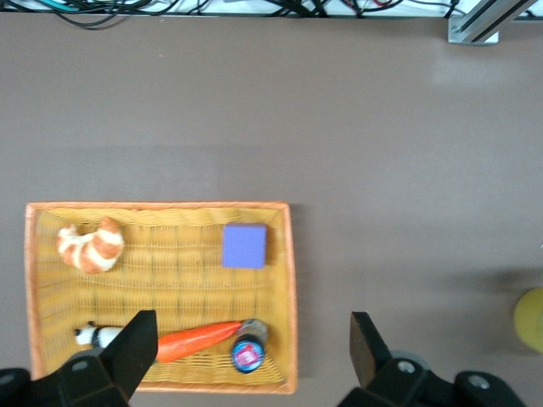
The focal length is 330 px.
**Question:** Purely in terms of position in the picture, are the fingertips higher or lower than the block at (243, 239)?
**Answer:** lower

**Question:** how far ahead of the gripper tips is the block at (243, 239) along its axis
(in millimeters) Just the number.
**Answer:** 310

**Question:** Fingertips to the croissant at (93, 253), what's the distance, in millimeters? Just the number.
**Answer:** 424

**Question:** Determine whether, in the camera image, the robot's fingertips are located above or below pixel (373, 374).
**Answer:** above

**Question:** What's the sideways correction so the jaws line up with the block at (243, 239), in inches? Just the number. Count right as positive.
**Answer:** -1.3

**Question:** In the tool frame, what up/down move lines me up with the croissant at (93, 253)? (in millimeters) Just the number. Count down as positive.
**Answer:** 38

